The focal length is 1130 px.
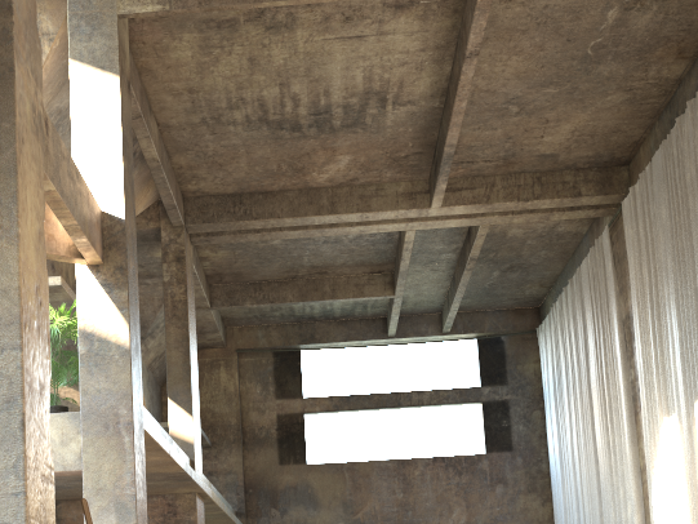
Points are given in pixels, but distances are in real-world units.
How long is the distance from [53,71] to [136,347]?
4.22 meters

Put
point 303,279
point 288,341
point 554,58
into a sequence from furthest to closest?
point 288,341, point 303,279, point 554,58

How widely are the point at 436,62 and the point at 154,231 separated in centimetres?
672

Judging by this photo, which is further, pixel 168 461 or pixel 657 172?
pixel 657 172

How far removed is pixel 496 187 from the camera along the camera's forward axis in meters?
21.6

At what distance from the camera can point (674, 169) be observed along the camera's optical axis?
18.5 meters

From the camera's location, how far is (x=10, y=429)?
5.93 m

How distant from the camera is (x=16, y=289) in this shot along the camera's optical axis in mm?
6172

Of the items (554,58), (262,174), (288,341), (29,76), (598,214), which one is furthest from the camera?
(288,341)

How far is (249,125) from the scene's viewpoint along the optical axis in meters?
18.9

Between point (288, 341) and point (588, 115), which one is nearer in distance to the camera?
point (588, 115)

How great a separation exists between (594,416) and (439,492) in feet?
21.2

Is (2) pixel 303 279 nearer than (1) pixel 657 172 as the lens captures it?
No

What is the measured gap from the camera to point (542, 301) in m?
29.9

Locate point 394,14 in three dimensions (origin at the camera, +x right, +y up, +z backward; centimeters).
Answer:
(57, 320, -1613)

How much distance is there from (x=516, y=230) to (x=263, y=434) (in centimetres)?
914

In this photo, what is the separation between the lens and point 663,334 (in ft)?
62.6

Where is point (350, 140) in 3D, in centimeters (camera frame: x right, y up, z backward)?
(0, 197, -1973)

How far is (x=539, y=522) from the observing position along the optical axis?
2898 cm

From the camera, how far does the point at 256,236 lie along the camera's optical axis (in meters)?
22.2

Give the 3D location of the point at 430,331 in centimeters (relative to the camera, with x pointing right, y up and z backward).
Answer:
(213, -182, -3020)

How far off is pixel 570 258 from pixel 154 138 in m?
11.9

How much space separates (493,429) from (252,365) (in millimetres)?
6579
